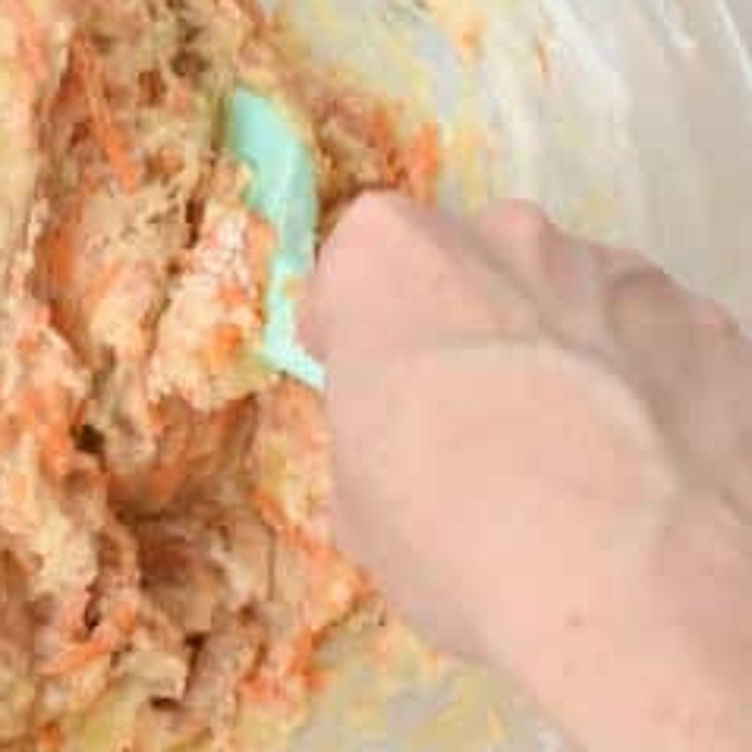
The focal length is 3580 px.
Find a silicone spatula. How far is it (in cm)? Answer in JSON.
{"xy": [284, 218], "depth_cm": 67.8}
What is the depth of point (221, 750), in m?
0.706
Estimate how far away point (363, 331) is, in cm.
57.3
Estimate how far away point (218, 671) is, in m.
0.703
